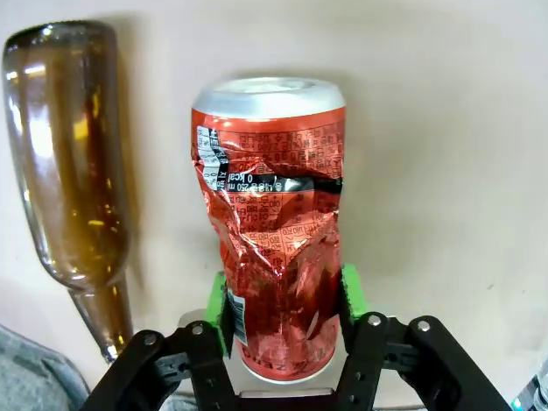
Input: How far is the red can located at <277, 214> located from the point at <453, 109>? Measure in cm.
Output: Straight line: 9.2 cm.
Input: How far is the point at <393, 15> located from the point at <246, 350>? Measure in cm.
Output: Straight line: 15.4 cm.
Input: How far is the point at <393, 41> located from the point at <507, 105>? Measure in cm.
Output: Straight line: 6.4 cm.
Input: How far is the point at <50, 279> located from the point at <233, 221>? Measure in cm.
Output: Straight line: 18.0 cm.
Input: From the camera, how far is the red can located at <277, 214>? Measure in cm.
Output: Close to 10.2 cm.
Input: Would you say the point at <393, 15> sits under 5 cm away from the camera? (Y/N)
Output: N
